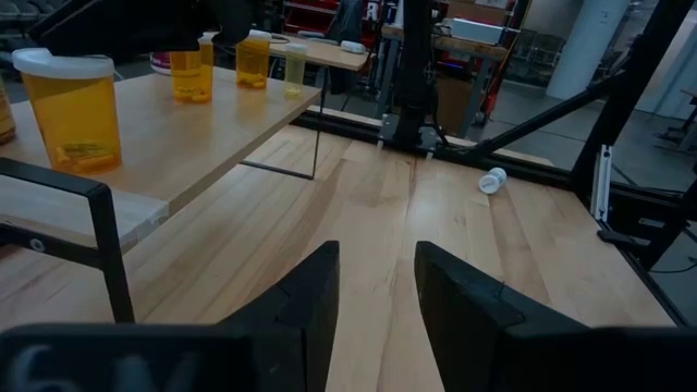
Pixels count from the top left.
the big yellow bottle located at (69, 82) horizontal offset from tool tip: Left by 16.4 centimetres.
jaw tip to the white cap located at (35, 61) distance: 21.1 centimetres.
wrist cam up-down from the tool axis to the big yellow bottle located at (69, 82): Up by 5.1 centimetres.
